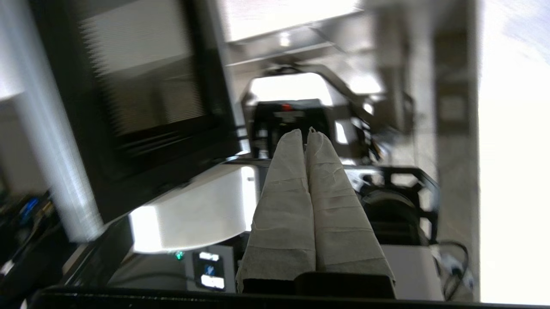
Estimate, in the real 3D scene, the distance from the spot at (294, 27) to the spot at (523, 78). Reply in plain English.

Best guess: 29.5 cm.

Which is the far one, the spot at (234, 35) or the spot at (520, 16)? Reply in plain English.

The spot at (234, 35) is more distant.

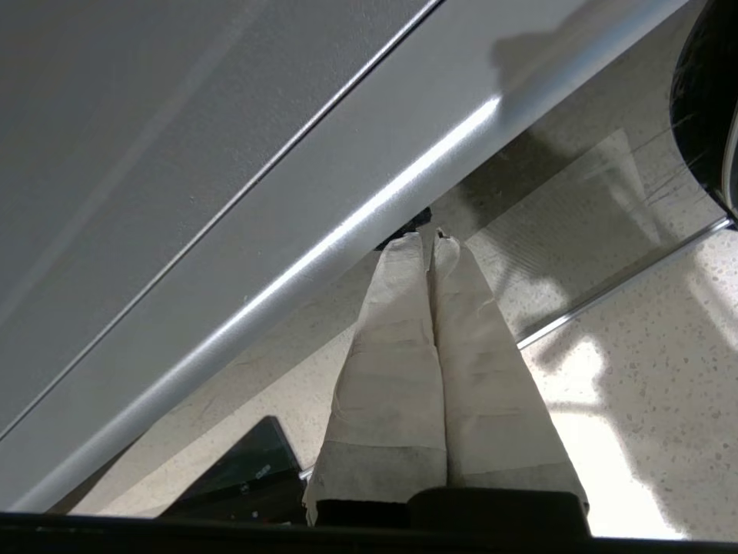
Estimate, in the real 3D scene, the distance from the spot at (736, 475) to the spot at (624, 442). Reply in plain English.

Best guess: 6.0 cm.

